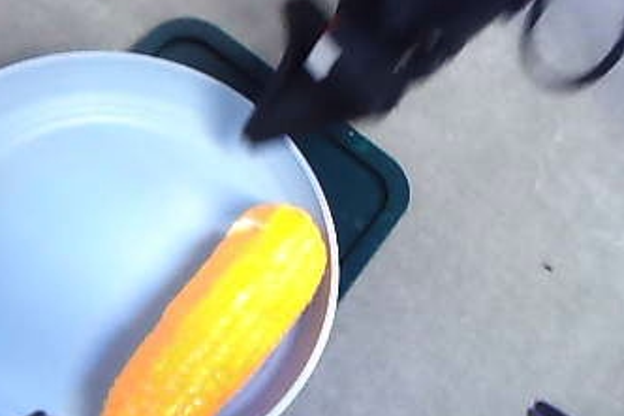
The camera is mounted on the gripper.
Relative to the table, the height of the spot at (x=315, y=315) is 33 mm.
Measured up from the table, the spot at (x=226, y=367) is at 46 mm.
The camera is 385 mm above the table.
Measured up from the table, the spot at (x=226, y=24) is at 0 mm.
